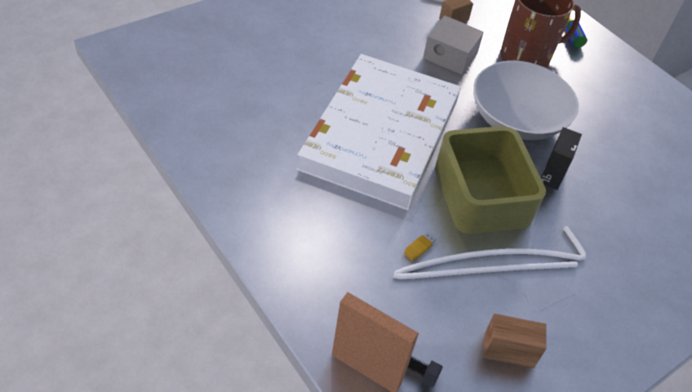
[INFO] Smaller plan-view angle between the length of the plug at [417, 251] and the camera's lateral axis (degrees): 46°
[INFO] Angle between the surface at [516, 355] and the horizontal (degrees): 90°
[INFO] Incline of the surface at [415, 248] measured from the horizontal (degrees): 1°
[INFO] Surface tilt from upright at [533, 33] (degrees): 1°
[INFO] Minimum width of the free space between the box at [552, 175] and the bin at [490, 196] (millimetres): 31 mm
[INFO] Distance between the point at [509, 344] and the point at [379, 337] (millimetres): 154 mm
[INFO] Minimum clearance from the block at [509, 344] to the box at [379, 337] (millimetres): 98 mm
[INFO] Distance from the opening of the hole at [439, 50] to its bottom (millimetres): 6 mm
